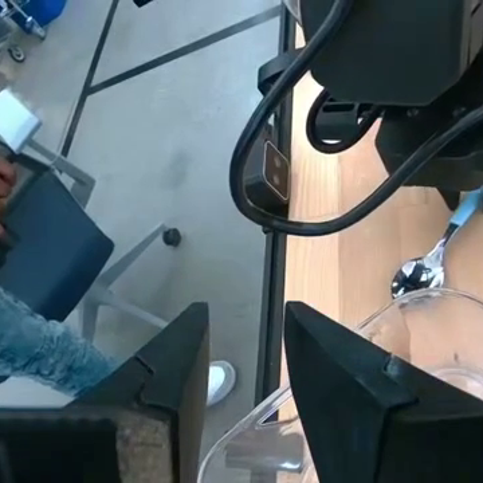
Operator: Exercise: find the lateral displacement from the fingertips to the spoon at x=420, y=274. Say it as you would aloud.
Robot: Right: fourteen centimetres
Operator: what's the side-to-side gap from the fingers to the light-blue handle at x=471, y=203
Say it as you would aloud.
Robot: Right: eighteen centimetres
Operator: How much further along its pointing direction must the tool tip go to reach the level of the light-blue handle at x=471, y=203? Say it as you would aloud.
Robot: Twenty centimetres
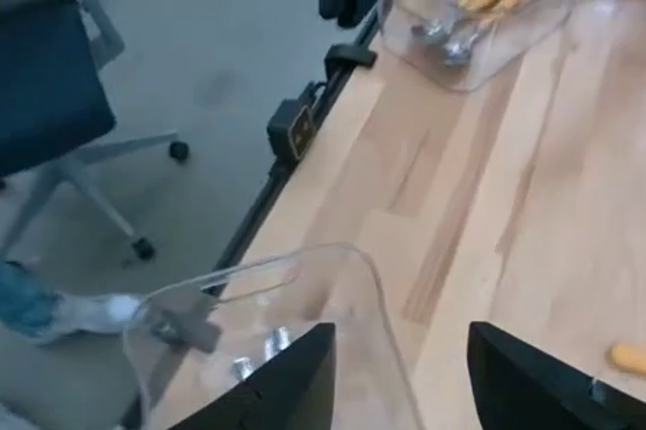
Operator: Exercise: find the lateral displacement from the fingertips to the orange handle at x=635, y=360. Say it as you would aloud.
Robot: Right: twenty-two centimetres
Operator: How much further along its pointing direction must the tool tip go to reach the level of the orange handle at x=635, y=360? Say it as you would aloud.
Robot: Twenty-three centimetres
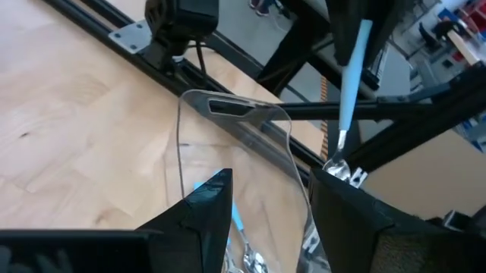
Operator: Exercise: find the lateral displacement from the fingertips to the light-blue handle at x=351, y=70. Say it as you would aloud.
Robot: Right: seven centimetres
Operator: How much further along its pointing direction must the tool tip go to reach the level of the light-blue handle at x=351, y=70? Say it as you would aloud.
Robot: Eleven centimetres
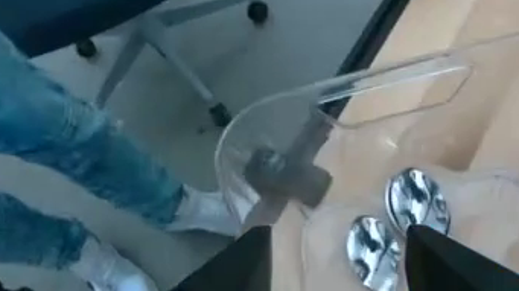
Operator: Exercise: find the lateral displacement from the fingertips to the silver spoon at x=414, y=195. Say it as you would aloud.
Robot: Right: six centimetres
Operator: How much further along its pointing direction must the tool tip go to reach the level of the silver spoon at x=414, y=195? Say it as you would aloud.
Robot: Sixteen centimetres
